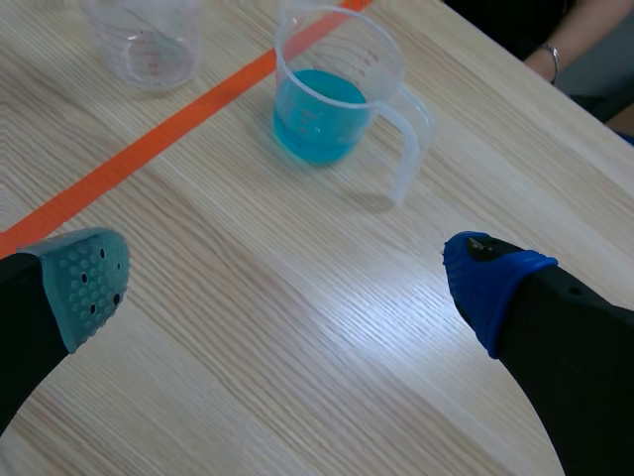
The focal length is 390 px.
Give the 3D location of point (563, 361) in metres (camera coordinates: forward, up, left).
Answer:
(0.073, -0.024, -0.046)

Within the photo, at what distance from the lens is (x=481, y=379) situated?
29.6 centimetres

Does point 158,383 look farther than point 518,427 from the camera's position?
No

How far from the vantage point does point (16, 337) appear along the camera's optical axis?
0.246ft

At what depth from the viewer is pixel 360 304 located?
0.965 ft

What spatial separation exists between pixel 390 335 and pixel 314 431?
87 mm

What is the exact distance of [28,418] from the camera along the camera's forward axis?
21.6 centimetres

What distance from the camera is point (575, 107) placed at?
1.517ft

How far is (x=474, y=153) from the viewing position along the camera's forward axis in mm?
387

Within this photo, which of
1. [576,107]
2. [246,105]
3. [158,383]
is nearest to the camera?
[158,383]

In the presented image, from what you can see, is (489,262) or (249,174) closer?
(489,262)

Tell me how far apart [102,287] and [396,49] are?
0.268 m

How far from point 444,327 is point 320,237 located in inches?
4.75

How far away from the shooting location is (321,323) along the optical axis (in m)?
0.281

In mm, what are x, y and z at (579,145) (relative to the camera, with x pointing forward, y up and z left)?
(435, 103, -291)

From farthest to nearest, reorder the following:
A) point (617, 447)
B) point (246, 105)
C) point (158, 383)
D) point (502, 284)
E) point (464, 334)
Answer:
point (246, 105), point (464, 334), point (158, 383), point (502, 284), point (617, 447)

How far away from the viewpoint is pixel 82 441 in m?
0.218

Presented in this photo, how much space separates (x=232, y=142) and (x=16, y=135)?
0.504 ft

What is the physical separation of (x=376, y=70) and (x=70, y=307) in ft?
0.931

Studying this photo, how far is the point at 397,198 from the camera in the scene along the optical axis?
0.341 metres

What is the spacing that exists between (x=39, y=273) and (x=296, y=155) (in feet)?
0.855

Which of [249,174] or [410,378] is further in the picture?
[249,174]

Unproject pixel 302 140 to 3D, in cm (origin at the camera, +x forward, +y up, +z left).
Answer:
(30.1, 7.4, 1.6)
